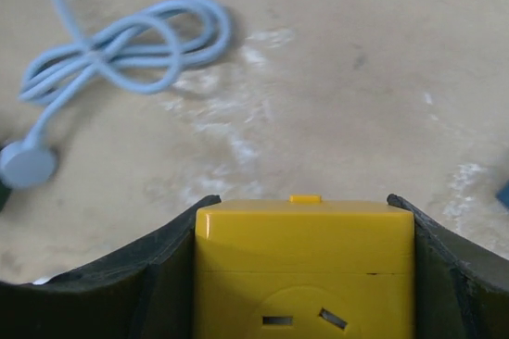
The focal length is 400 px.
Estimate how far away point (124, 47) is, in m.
0.290
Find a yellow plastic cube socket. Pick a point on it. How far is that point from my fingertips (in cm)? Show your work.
Where the fingertips would meet: pixel (306, 209), depth ≈ 14.8 cm
Yellow plastic cube socket: pixel (305, 259), depth ≈ 10.3 cm
Forward = object depth - fingertip depth = 10.3 - 14.8 = -4.5 cm
Right of the fingertips ≈ 0.0 cm
Down from the fingertips ≈ 0.5 cm
Distance = √(forward² + right² + down²) = √((-4.5)² + 0.0² + 0.5²) = 4.5 cm
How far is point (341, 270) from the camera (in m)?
0.102
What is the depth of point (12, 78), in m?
0.331
